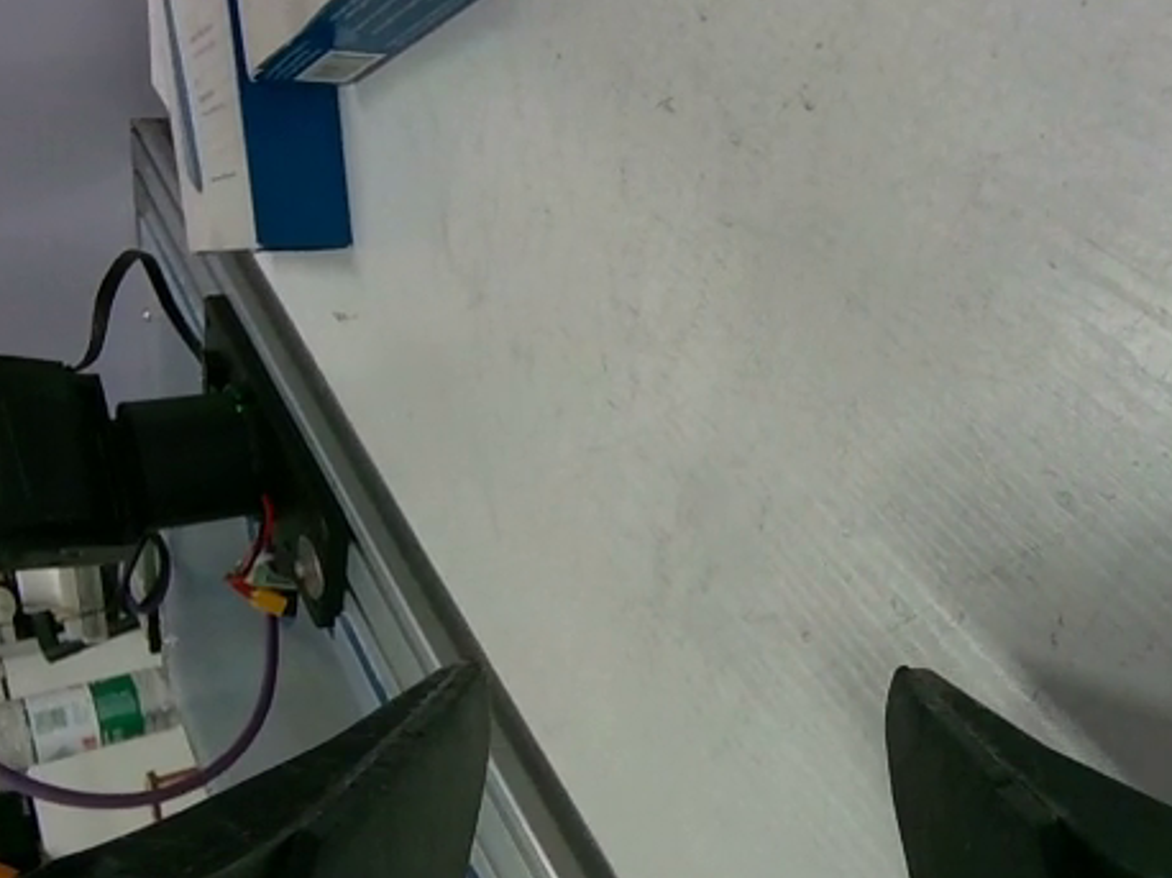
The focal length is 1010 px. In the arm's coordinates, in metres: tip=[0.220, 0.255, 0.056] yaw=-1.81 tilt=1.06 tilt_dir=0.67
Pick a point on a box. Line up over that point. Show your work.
Box: pixel (331, 1)
Where the gripper would land: (908, 598)
Offset right in the picture ≈ -0.174 m
Offset up in the picture ≈ 0.118 m
Picture right, in the arm's axes = (cos(yaw), sin(yaw)) = (cos(-1.81), sin(-1.81)) = (-0.237, -0.972)
Picture up, in the arm's axes = (-sin(yaw), cos(yaw)) = (0.972, -0.237)
Move = offset right * picture right + offset up * picture up = -0.174 * (-0.237, -0.972) + 0.118 * (0.972, -0.237) = (0.156, 0.141) m
Target = tip + move = (0.220, 0.255) + (0.156, 0.141) = (0.376, 0.396) m
Length of the move = sqrt(0.156^2 + 0.141^2) = 0.210 m
Lined up already (within 0.02 m)? 0.210 >= 0.02, so no
